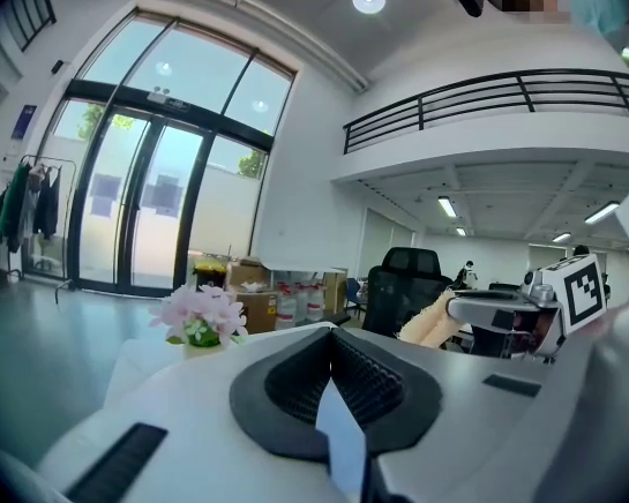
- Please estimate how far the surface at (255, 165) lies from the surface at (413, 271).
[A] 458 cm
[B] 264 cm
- B
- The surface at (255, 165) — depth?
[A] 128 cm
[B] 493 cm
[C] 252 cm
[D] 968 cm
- C
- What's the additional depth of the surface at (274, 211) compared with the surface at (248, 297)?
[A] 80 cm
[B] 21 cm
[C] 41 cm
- A
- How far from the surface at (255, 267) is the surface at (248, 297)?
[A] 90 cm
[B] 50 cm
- B
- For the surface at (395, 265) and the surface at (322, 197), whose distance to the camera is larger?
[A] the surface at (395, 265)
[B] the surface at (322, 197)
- B
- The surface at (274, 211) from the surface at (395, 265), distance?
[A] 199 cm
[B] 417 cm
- A
